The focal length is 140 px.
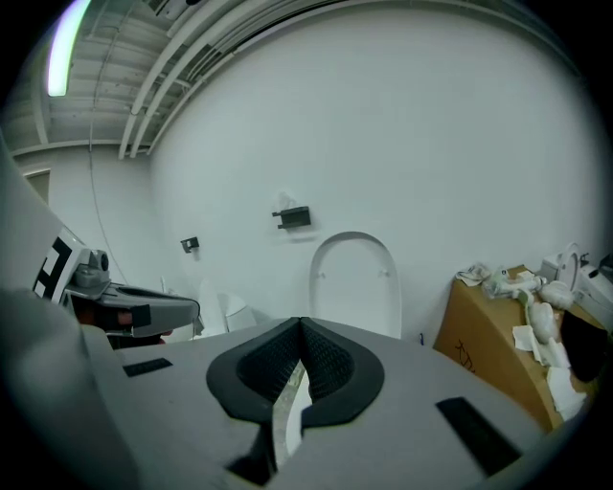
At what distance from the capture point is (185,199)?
110.7cm

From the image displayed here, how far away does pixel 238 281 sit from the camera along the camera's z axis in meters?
1.076

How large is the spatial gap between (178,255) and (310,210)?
1699 mm

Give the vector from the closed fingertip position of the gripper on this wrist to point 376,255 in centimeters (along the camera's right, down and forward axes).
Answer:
(27.7, -1.5, 40.5)

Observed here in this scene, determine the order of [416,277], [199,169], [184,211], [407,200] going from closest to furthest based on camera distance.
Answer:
[407,200] < [416,277] < [199,169] < [184,211]

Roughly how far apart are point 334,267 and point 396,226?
1.130 ft

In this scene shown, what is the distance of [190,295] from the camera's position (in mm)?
1545

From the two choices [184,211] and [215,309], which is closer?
[215,309]

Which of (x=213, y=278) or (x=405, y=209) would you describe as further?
(x=213, y=278)

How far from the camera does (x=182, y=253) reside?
53.13 inches

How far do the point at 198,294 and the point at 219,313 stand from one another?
1.058m

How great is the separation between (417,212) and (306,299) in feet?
2.521

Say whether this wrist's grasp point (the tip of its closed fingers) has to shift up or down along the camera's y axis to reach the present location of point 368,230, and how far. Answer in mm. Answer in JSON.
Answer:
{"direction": "up", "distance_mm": 122}

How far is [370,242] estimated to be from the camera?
0.520 meters

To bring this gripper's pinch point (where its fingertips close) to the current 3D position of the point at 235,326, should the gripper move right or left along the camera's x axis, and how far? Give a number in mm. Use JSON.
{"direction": "left", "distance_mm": 394}

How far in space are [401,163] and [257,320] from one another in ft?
4.697

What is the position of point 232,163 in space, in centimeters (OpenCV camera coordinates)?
(-47.4, -53.6, 82.0)

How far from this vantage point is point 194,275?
4.398 ft

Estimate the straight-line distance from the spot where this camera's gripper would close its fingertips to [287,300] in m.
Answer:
0.895

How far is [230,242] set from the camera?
0.993 metres

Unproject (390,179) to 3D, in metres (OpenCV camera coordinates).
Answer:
(0.376, -0.289, 0.554)

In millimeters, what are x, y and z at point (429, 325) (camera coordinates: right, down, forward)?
(734, 477, 632)

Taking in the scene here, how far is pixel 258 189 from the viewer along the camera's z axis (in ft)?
2.633

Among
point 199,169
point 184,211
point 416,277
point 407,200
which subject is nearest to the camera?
point 407,200

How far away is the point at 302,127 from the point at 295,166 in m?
0.207

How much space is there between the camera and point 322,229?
73.0cm

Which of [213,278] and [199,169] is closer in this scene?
[199,169]
